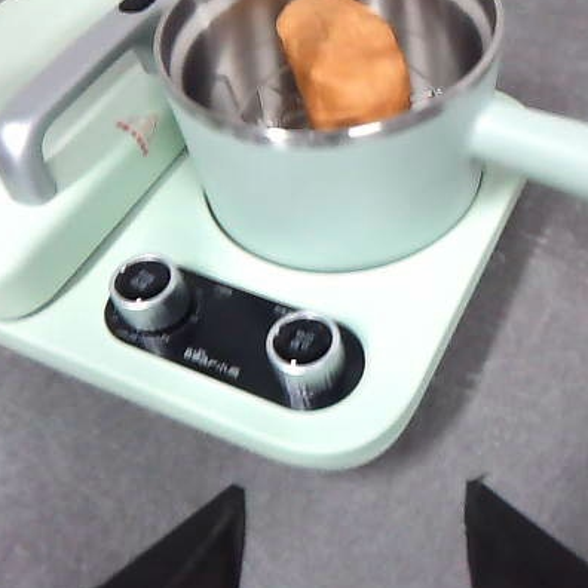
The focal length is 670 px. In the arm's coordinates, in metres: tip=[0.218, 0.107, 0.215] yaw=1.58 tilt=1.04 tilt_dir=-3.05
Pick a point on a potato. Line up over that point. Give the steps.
Potato: pixel (342, 58)
Where the gripper would land: below the picture
Error right in the picture ≈ -0.011 m
Error up in the picture ≈ 0.229 m
Picture right, in the arm's axes = (cos(yaw), sin(yaw)) = (cos(1.58), sin(1.58)) = (-0.009, 1.000)
Picture up, in the arm's axes = (-sin(yaw), cos(yaw)) = (-1.000, -0.009)
Move = error right × picture right + error up × picture up = -0.011 × (-0.009, 1.000) + 0.229 × (-1.000, -0.009) = (-0.229, -0.013) m
Target = tip + move = (0.218, 0.107) + (-0.229, -0.013) = (-0.011, 0.094) m
Length of the move = √((-0.229)² + (-0.013)²) = 0.229 m
Lined up before the move (within 0.02 m)? 0.229 ≥ 0.02, so no
